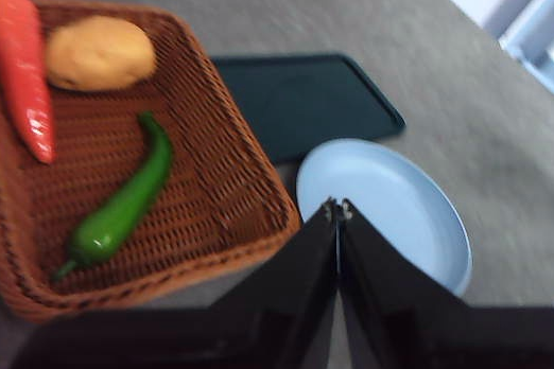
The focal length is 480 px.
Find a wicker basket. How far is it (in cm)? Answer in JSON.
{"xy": [229, 181], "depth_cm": 41.4}
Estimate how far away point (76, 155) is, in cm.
39.0
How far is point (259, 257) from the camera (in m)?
0.341
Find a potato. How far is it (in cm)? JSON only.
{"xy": [101, 53], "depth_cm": 40.9}
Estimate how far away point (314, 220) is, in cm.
11.6
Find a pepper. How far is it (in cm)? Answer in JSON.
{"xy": [120, 204], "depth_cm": 34.4}
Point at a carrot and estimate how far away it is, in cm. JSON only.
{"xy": [23, 74], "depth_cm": 37.1}
